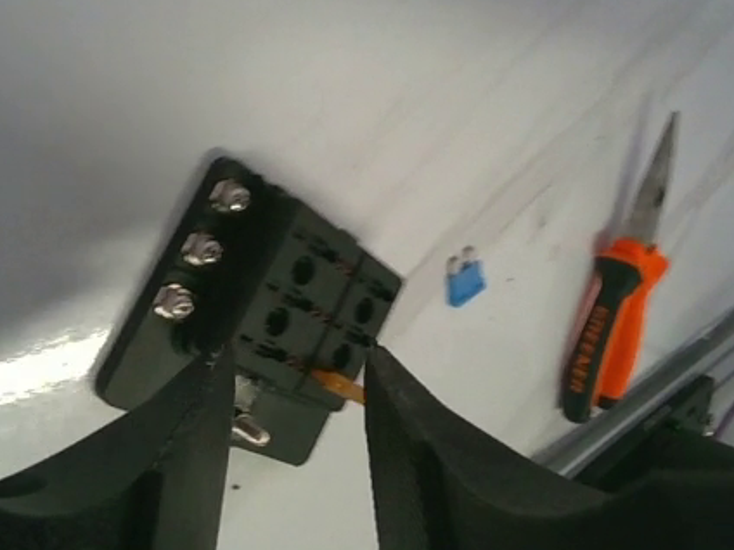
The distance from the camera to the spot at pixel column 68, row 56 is 13.9 cm.
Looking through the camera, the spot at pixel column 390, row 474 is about 10.5 cm away.
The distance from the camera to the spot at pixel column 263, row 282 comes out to 17.0 cm.
